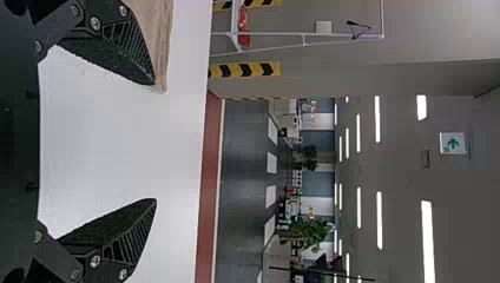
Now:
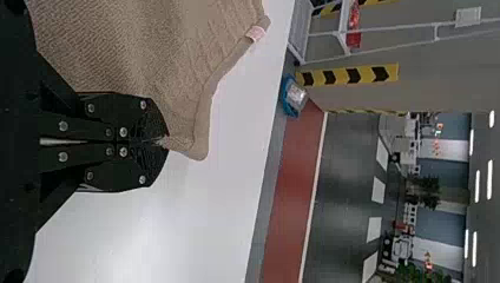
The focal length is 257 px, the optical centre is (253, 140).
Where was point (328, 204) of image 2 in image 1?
[232, 181]
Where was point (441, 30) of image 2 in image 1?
[307, 38]
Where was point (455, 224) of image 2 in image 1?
[328, 180]
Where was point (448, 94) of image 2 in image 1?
[315, 85]
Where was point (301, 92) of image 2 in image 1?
hidden
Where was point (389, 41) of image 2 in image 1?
[272, 42]
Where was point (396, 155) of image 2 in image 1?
[284, 130]
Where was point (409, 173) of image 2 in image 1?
[294, 145]
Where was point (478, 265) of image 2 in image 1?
[343, 208]
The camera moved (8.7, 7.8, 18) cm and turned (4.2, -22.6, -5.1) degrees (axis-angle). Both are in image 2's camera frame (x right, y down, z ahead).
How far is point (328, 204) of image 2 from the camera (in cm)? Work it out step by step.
Match in image 1: (232, 181)
Lens distortion: small
Without the rotation = (232, 181) rotated by (-4.2, 22.6, 5.1) degrees = (332, 206)
Shift in x = 332 - 328 = 4 px, too small to triangulate
Estimated depth ≈ 330.3 cm
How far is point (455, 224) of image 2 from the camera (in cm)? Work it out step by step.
Match in image 1: (328, 180)
Lens distortion: small
Without the rotation = (328, 180) rotated by (-4.2, 22.6, 5.1) degrees = (456, 225)
Shift in x = 456 - 455 = 1 px, too small to triangulate
Estimated depth ≈ 1139.5 cm
